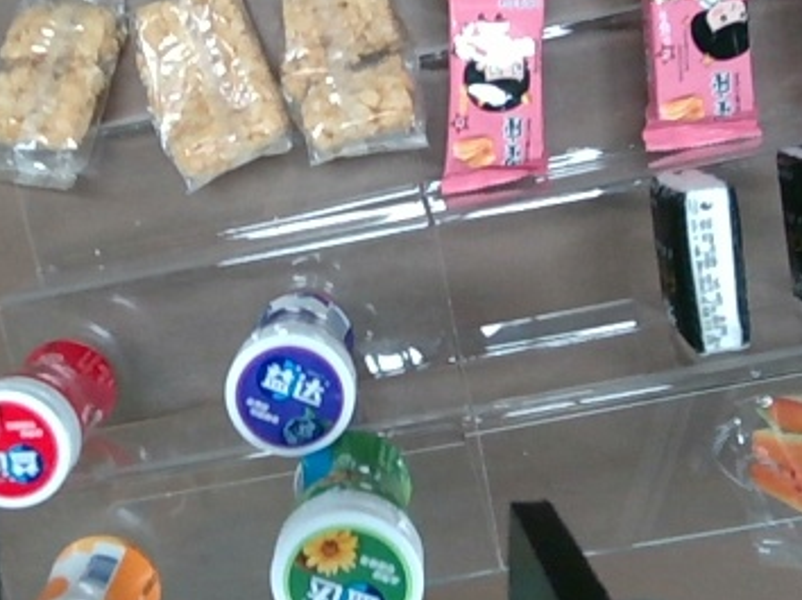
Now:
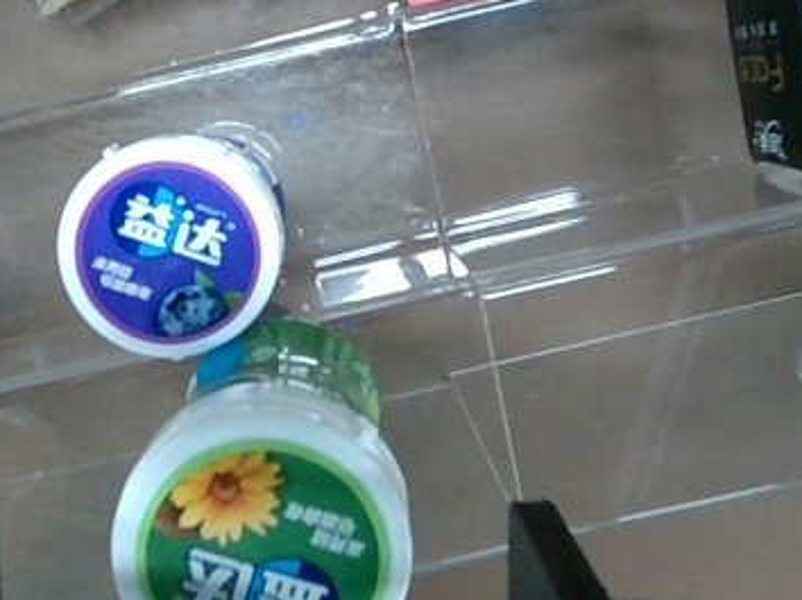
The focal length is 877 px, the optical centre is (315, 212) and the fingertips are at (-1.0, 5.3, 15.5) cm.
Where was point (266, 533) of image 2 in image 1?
[350, 571]
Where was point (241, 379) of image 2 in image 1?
[334, 483]
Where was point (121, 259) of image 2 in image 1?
[262, 400]
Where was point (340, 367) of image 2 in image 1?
[388, 467]
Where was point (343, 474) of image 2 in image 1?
[389, 543]
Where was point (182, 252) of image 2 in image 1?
[298, 398]
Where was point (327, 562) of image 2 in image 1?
[380, 586]
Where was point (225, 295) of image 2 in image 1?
[322, 422]
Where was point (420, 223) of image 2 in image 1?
[440, 336]
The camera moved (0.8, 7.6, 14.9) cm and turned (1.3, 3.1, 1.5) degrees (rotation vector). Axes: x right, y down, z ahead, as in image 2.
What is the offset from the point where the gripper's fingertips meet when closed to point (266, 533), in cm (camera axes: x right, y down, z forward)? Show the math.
Same point in image 1: (350, 571)
Lens distortion: small
Corrected for the turn = (350, 571) rotated by (-1.3, -3.1, -1.5) degrees = (312, 594)
Shift in y = 594 − 533 = 61 px
Pixels from centre = 594 − 212 = 382 px
Depth = (focal length × move down − pixels from centre × move ahead) ÷ shift = (877 × 7.6 − 382 × 14.9) ÷ 61 = (6665.2 − 5691.8) ÷ 61 = 973.4 ÷ 61 = 16.0 cm
Right of the camera = (x − centre x) × depth ÷ focal length = (266 − 315) × 16.0 ÷ 877 = -0.9 cm
Down from the camera = (y − centre y) × depth ÷ focal length = (533 − 212) × 16.0 ÷ 877 = 5.9 cm
From the fingertips = (right, down, depth) − fingertips = (-0.9, 5.9, 16.0) − (-1.0, 5.3, 15.5) = (0.1, 0.6, 0.5) cm
Between the fingers? maybe
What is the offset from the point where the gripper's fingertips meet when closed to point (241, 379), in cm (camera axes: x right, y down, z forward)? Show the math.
Same point in image 1: (334, 483)
Lens distortion: small
Corrected for the turn = (334, 483) rotated by (-1.3, -3.1, -1.5) degrees = (294, 505)
Shift in y = 505 − 379 = 126 px
Pixels from centre = 505 − 212 = 293 px
Depth = (focal length × move down − pixels from centre × move ahead) ÷ shift = (877 × 7.6 − 293 × 14.9) ÷ 126 = (6665.2 − 4365.7) ÷ 126 = 2299.5 ÷ 126 = 18.2 cm
Right of the camera = (x − centre x) × depth ÷ focal length = (241 − 315) × 18.2 ÷ 877 = -1.5 cm
Down from the camera = (y − centre y) × depth ÷ focal length = (379 − 212) × 18.2 ÷ 877 = 3.5 cm
From the fingertips = (right, down, depth) − fingertips = (-1.5, 3.5, 18.2) − (-1.0, 5.3, 15.5) = (-0.5, -1.8, 2.7) cm
Between the fingers? no
